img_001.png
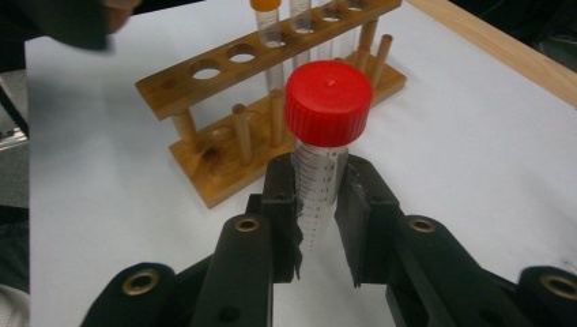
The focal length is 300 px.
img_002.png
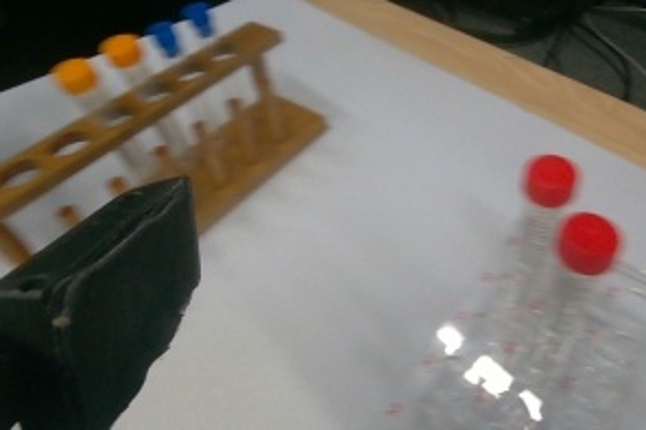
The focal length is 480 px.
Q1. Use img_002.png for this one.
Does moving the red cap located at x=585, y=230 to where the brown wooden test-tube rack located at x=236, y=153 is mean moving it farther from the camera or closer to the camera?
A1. Farther.

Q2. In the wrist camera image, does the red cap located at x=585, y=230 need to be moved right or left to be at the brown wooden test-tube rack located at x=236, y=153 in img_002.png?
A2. Left.

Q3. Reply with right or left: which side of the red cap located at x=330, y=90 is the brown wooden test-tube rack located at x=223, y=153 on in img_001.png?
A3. Left.

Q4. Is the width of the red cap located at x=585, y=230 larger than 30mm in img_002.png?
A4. No.

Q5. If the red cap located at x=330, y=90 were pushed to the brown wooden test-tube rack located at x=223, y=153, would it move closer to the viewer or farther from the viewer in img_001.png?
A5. Farther.

